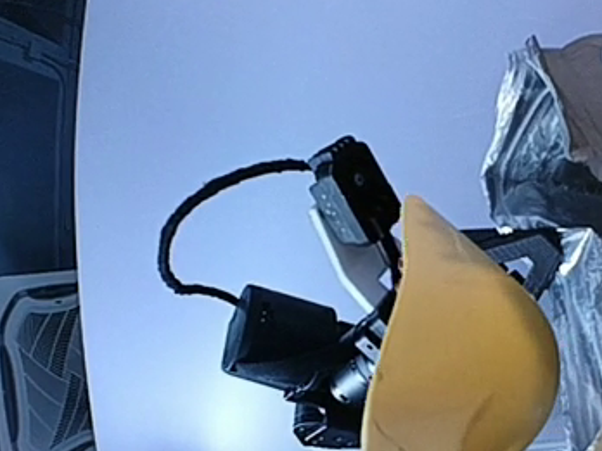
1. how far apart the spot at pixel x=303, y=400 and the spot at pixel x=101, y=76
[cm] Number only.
70.6
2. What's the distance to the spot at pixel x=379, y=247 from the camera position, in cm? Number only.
31.2
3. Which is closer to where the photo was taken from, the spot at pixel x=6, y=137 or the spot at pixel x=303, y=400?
spot at pixel x=303, y=400
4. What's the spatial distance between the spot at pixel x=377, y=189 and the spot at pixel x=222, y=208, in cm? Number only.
57.3
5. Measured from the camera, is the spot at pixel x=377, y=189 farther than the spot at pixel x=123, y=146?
no
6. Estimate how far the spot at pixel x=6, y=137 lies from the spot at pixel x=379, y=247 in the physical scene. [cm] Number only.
262.1
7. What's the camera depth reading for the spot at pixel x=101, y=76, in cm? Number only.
90.7
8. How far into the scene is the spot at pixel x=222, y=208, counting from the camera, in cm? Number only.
86.1
